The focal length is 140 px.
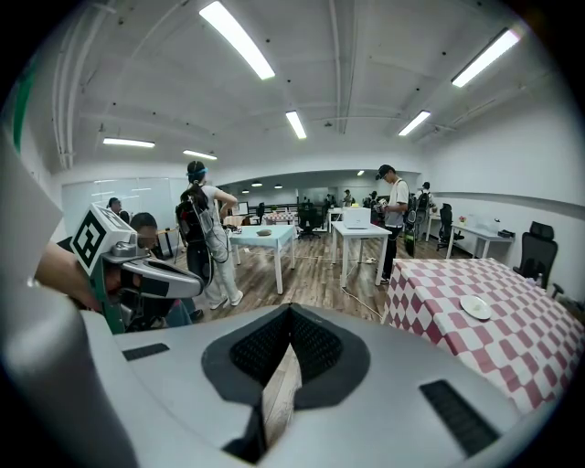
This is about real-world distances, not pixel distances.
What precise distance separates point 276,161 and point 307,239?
2.849m

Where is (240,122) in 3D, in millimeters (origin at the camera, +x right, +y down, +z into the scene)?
(-1424, -3170, 3037)

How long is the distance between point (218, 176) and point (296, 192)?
3258 millimetres

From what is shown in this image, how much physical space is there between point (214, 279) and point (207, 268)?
10.08 inches

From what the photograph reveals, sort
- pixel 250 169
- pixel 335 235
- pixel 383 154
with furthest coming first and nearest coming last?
pixel 250 169, pixel 383 154, pixel 335 235

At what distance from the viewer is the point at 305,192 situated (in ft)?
17.388

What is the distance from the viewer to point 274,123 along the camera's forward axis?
3.236 meters

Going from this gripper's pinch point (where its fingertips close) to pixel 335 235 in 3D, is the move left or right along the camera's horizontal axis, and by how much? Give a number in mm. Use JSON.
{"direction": "right", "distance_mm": 732}

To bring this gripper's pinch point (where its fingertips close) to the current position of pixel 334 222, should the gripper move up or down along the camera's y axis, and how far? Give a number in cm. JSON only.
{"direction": "up", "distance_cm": 28.6}

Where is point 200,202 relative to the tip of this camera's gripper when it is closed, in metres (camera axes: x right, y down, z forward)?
(-0.798, -0.357, 0.953)

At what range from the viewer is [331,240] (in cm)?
368.9

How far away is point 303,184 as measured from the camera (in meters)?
5.181

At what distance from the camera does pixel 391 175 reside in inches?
59.11

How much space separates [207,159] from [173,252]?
3814 millimetres

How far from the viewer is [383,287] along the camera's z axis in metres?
1.571

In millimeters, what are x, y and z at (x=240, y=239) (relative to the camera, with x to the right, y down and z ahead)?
(-596, 25, 1539)

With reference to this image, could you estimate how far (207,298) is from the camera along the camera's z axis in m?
1.354

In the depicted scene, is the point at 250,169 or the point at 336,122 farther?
the point at 250,169

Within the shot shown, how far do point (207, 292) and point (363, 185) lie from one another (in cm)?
572.1

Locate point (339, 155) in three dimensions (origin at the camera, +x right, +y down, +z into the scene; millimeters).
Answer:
(1511, -2587, 3877)

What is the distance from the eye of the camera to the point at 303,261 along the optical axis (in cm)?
251.0

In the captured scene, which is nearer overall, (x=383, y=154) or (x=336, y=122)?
(x=336, y=122)

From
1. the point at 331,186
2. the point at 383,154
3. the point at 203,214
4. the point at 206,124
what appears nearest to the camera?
the point at 203,214

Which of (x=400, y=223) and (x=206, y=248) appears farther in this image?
(x=400, y=223)

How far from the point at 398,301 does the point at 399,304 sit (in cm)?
3.3

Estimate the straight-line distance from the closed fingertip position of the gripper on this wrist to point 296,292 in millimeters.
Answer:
1700

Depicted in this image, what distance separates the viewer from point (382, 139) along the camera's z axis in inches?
130.74
